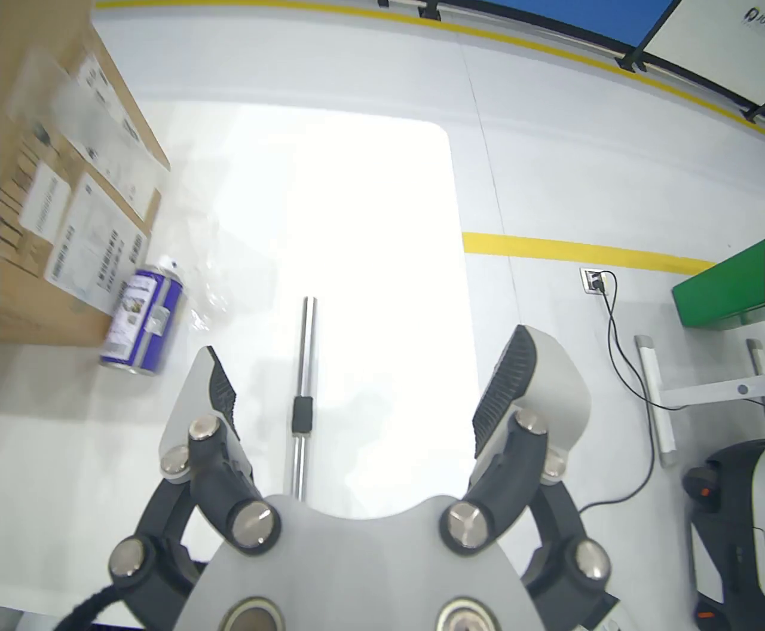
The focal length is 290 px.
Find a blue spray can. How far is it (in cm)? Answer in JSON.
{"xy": [143, 314], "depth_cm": 24.8}
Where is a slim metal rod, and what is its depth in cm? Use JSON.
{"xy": [308, 351], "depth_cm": 29.2}
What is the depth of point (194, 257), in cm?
30.9
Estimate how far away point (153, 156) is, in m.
0.298
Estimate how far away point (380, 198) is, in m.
0.361
